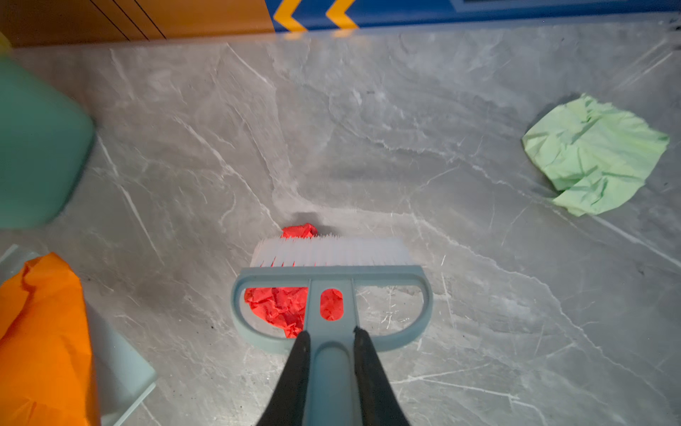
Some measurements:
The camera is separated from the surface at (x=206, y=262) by 28.9 cm.
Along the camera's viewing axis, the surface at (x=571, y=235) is 25.0 cm out.
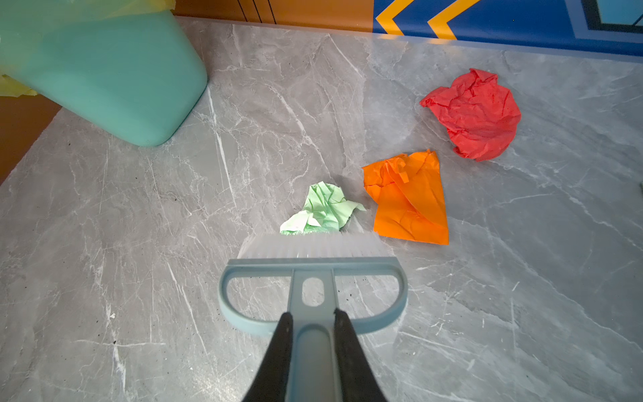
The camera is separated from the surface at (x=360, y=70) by 35.5 cm.
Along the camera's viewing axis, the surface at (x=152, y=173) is 36.7 cm out.
